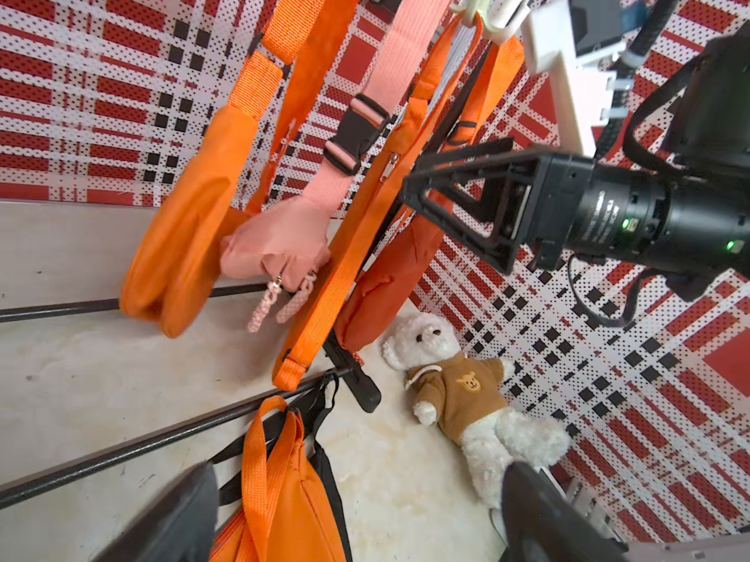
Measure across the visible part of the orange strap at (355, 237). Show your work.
Actual size ≈ 35.2 cm
Edges: (279, 387), (447, 58)
Size in pixels = √((447 - 279)² + (387 - 58)²) = 369 px
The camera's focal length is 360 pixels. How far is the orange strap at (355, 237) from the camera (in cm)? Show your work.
Distance from the camera = focal length · actual size / size in pixels = 360 · 35.2 / 369 = 34.3 cm
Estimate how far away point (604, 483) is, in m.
0.65
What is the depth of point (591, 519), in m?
0.62
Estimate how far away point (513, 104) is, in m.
0.70
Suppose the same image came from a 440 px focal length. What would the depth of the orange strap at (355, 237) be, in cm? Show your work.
Distance from the camera = focal length · actual size / size in pixels = 440 · 35.2 / 369 = 42.0 cm
